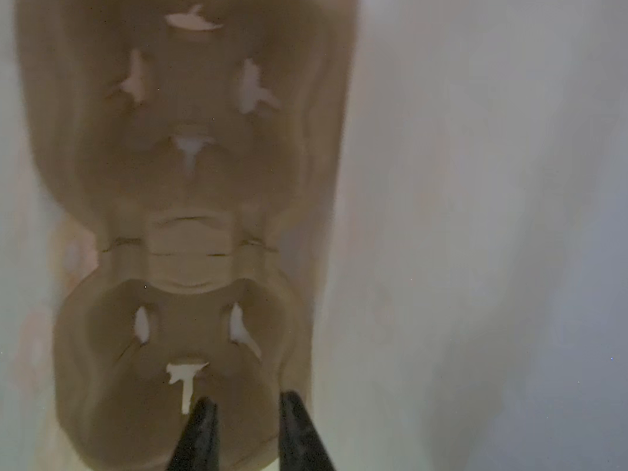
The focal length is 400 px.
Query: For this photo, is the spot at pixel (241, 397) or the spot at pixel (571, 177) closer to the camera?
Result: the spot at pixel (241, 397)
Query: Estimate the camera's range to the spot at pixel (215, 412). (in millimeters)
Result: approx. 91 mm
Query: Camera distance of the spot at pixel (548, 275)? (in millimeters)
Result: approx. 189 mm
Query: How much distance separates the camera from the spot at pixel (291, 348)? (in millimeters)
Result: approx. 164 mm
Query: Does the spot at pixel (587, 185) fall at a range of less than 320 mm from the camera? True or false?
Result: true
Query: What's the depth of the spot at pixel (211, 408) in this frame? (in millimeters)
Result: approx. 90 mm
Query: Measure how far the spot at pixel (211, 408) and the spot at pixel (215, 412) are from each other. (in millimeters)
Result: approx. 2 mm
